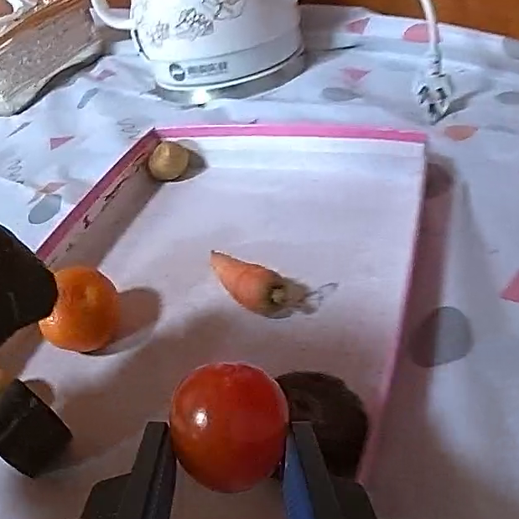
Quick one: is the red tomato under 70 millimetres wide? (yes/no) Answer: Yes.
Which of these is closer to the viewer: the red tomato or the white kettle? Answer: red tomato
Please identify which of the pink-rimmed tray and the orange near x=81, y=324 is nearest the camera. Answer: orange
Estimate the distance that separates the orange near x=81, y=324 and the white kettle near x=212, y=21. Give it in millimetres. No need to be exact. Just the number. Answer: 288
